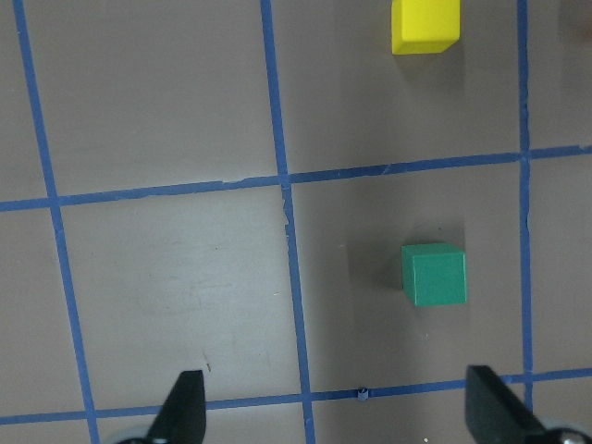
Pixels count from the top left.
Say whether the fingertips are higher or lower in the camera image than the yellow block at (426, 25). lower
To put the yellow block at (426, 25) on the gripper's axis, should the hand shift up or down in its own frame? up
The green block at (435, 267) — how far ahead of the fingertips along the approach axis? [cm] 23.7cm
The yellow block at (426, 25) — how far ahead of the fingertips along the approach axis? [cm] 23.0cm
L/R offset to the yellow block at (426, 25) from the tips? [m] 0.095m to the right
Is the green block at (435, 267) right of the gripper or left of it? right
